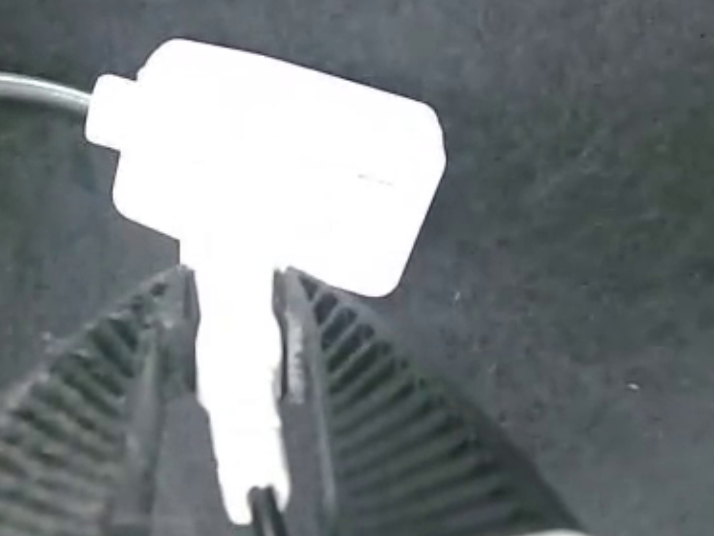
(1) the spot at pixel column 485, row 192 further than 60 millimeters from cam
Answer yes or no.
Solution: yes
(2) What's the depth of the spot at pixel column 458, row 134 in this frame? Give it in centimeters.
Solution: 14.8 centimeters
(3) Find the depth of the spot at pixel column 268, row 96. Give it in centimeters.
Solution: 13.5 centimeters
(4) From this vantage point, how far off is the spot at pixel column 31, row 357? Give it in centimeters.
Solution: 16.5 centimeters
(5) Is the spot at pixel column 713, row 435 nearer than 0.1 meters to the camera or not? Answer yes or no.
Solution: no
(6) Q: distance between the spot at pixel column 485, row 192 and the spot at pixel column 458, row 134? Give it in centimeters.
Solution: 1.2 centimeters
